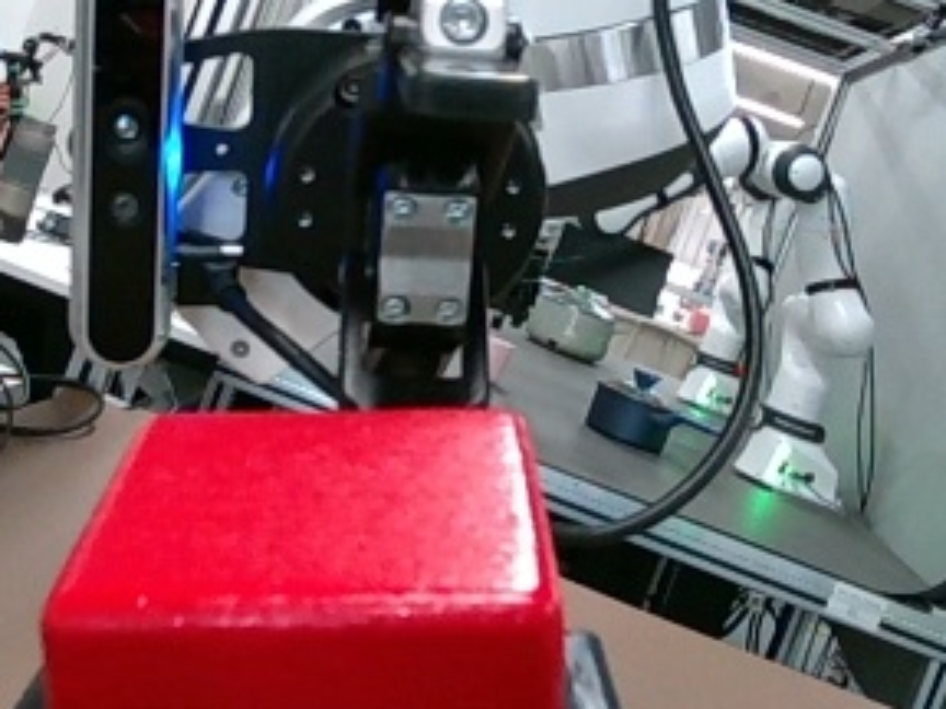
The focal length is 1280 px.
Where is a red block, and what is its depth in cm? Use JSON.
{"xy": [303, 615], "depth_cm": 12.3}
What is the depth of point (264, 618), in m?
0.123
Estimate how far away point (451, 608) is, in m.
0.123
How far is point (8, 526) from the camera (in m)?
0.942
